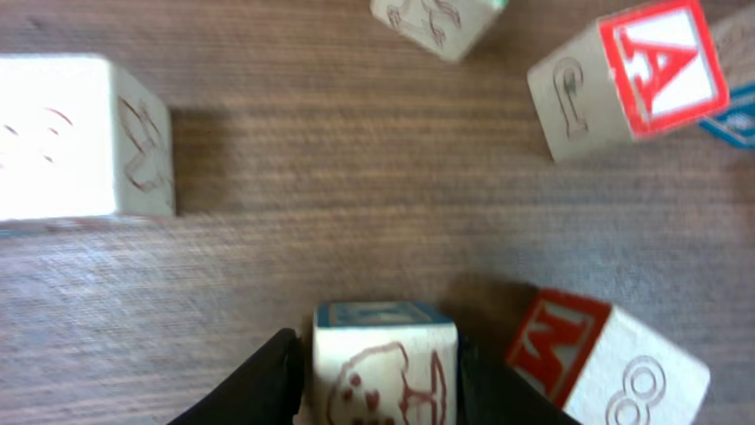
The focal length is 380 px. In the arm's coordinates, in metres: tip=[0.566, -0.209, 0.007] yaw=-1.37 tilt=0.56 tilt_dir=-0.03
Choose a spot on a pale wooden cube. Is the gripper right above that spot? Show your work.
Pale wooden cube: at (630, 83)
Where the gripper would land: (375, 349)
Gap right in the image ≈ 0.055 m
Gap up in the image ≈ 0.064 m
Image right, in the arm's axes = (cos(yaw), sin(yaw)) = (cos(-1.37), sin(-1.37)) = (0.199, -0.980)
Image up, in the arm's axes = (-sin(yaw), cos(yaw)) = (0.980, 0.199)
Move = gap right * image right + gap up * image up = 0.055 * (0.199, -0.980) + 0.064 * (0.980, 0.199) = (0.074, -0.041) m
Target = tip + move = (0.566, -0.209) + (0.074, -0.041) = (0.640, -0.250) m
Distance to move = sqrt(0.074^2 + (-0.041)^2) = 0.085 m
Lined up (within 0.02 m)? 0.085 >= 0.02, so no
